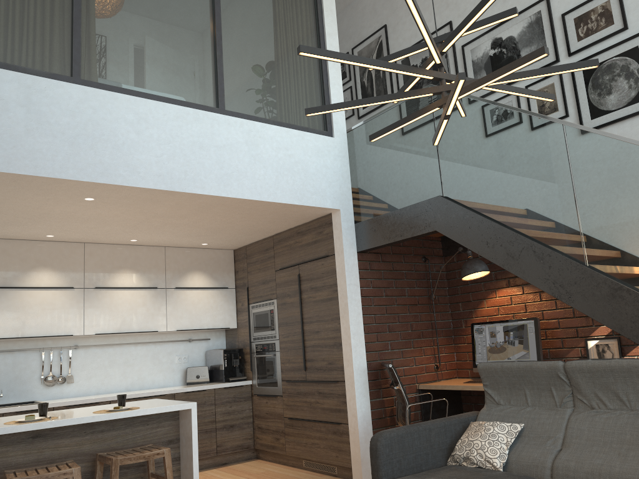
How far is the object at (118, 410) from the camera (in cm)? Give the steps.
Opposite edges: (92, 412), (139, 407)
Physical size ≈ 31.8 cm
Size in pixels = √((139 - 92)² + (412 - 407)²) = 47 px
Focal length ≈ 550 px
Distance from the camera = focal length · physical size / size in pixels = 550 · 31.8 / 47 = 372.1 cm
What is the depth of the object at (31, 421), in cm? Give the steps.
Opposite edges: (3, 423), (51, 418)
Physical size ≈ 30.6 cm
Size in pixels = √((51 - 3)² + (423 - 418)²) = 48 px
Distance from the camera = focal length · physical size / size in pixels = 550 · 30.6 / 48 = 350.6 cm
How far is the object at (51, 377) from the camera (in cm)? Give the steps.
Opposite edges: (51, 349), (50, 386)
Physical size ≈ 37.1 cm
Size in pixels = √((51 - 50)² + (386 - 349)²) = 37 px
Distance from the camera = focal length · physical size / size in pixels = 550 · 37.1 / 37 = 551.5 cm
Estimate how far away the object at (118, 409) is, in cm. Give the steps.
Opposite edges: (105, 410), (135, 407)
Physical size ≈ 20.6 cm
Size in pixels = √((135 - 105)² + (410 - 407)²) = 30 px
Distance from the camera = focal length · physical size / size in pixels = 550 · 20.6 / 30 = 377.7 cm
